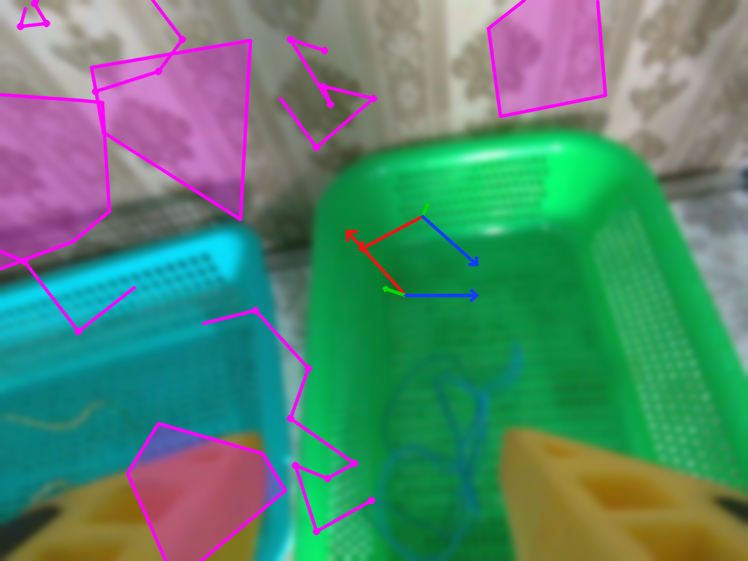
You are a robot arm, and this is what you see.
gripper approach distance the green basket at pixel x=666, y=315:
20.1 centimeters
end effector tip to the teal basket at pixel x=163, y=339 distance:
41.0 centimeters
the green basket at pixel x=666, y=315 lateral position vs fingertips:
Right: 20.0 centimeters
